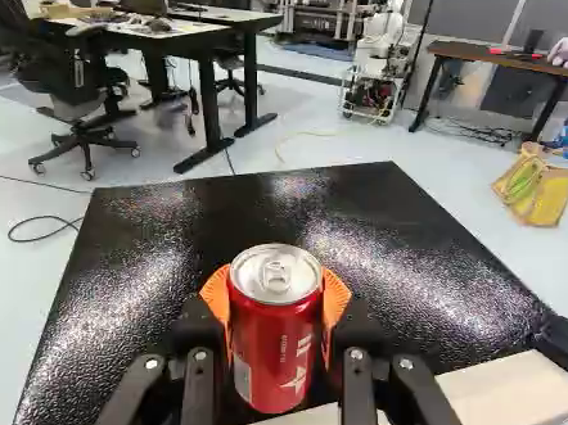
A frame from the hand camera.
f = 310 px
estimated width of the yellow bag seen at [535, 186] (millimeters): 389
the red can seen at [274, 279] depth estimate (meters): 0.171
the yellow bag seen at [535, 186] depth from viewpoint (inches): 66.5
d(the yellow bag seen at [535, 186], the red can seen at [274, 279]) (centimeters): 211.0
